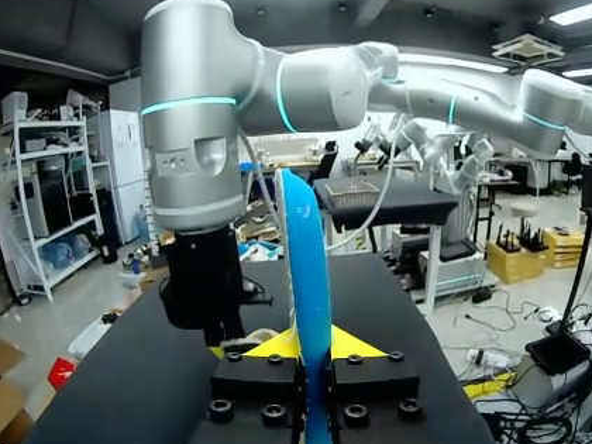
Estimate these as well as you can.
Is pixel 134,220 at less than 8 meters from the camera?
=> Yes
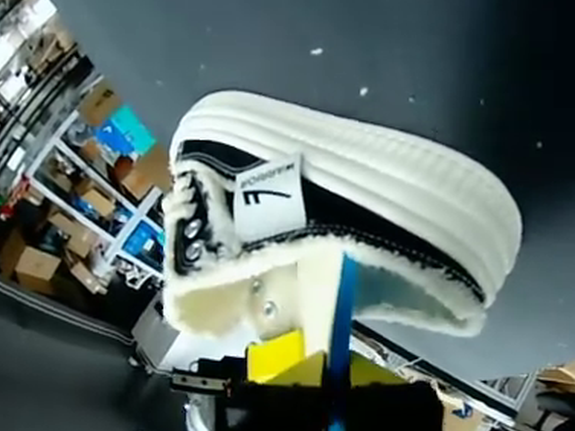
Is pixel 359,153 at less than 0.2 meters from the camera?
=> Yes
